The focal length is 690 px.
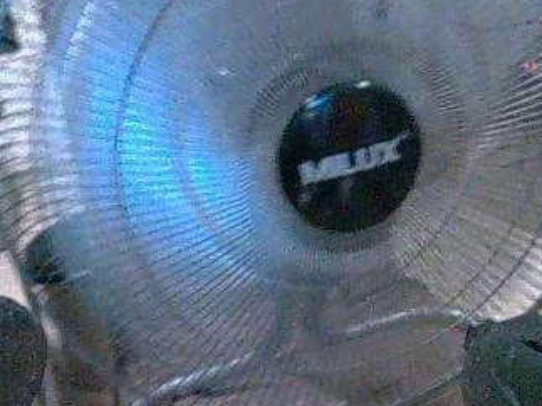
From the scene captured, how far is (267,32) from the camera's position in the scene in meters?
0.382

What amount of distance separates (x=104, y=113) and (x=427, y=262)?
9.14 inches

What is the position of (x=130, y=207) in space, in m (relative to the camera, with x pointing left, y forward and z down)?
(0.082, 0.394, 0.003)

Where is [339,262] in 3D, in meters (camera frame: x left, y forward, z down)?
(-0.042, 0.432, 0.038)

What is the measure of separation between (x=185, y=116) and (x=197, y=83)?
1.9 centimetres

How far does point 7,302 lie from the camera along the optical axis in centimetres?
9.1

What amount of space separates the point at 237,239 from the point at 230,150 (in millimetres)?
53

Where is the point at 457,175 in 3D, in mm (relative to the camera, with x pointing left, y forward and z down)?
(-114, 443, -16)

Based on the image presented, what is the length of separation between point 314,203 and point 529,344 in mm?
312

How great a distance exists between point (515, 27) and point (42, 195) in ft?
0.950

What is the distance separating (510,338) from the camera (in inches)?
3.59

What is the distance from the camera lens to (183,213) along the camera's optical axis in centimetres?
40.0

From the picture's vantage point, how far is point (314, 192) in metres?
0.395

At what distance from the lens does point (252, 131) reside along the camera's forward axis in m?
0.390

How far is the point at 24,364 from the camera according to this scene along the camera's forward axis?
9.3 cm

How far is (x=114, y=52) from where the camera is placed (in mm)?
372

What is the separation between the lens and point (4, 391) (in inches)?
3.33

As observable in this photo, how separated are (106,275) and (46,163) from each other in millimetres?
75
